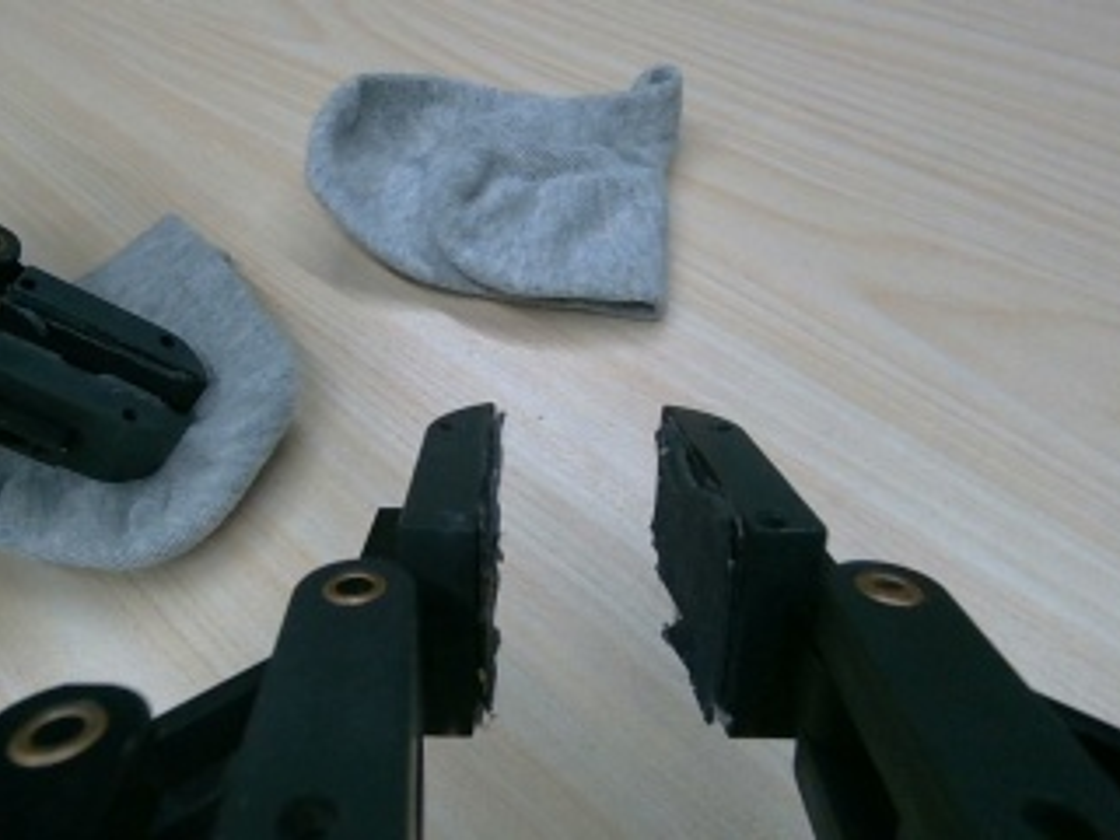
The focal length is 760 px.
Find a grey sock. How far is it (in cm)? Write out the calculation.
Position in the image: (495, 187)
Edge pixels: (311, 164), (667, 193)
Span in pixels = sqrt((667 - 311)^2 + (193 - 164)^2) = 357 px
Physical span: about 9.1 cm
Depth = focal length * physical span / span in pixels = 760 * 9.1 / 357 = 19.4 cm
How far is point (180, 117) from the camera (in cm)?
24.8
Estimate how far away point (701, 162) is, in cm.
21.8
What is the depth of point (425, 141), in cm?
21.7
